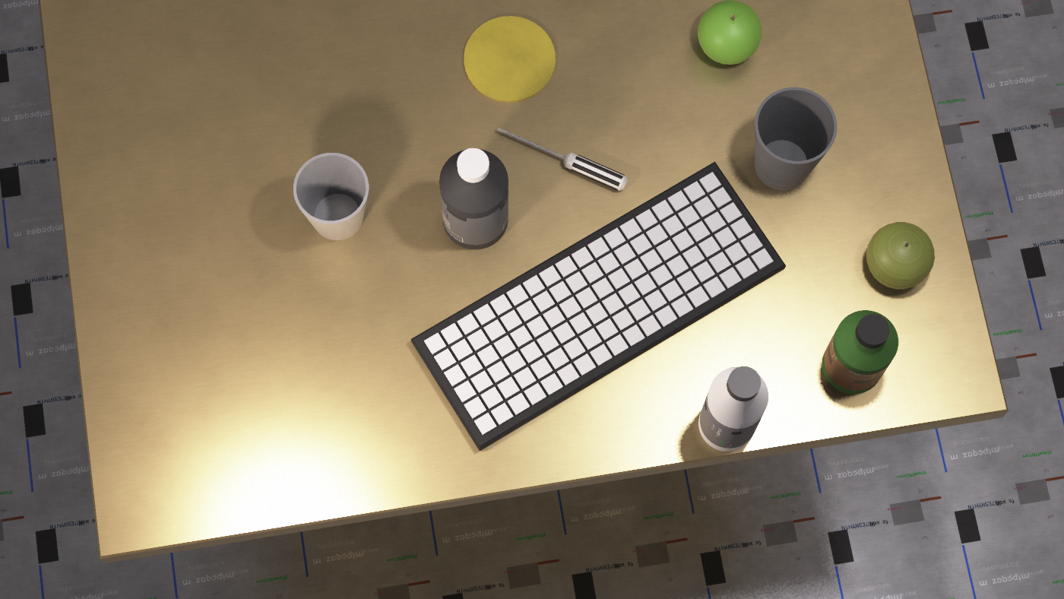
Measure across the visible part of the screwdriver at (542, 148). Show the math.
Real span ≈ 14.2 cm
Edge pixels: (498, 129), (624, 184)
Span in the image = √((624 - 498)² + (184 - 129)²) = 137 px
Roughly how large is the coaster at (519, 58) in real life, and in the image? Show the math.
Real span ≈ 9.4 cm
Edge pixels: (463, 58), (555, 58)
Span in the image = 555 - 463 = 92 px
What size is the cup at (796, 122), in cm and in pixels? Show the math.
Real span ≈ 10.1 cm
Edge pixels: (796, 87), (796, 186)
Span in the image = 186 - 87 = 99 px
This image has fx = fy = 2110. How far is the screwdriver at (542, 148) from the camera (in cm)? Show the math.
Depth = focal length · real span / span in the image = 2110 · 14.2 / 137 = 218.7 cm
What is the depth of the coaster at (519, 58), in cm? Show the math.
Depth = focal length · real span / span in the image = 2110 · 9.4 / 92 = 215.6 cm
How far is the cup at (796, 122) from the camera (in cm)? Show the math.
Depth = focal length · real span / span in the image = 2110 · 10.1 / 99 = 215.3 cm
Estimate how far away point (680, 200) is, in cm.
212.2
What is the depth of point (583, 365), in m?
2.071
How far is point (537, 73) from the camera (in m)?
2.175
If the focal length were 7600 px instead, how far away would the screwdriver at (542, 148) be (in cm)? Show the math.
Depth = focal length · real span / span in the image = 7600 · 14.2 / 137 = 787.7 cm
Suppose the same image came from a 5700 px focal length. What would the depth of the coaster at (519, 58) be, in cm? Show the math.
Depth = focal length · real span / span in the image = 5700 · 9.4 / 92 = 582.4 cm
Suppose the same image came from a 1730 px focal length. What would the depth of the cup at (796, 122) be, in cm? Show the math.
Depth = focal length · real span / span in the image = 1730 · 10.1 / 99 = 176.5 cm
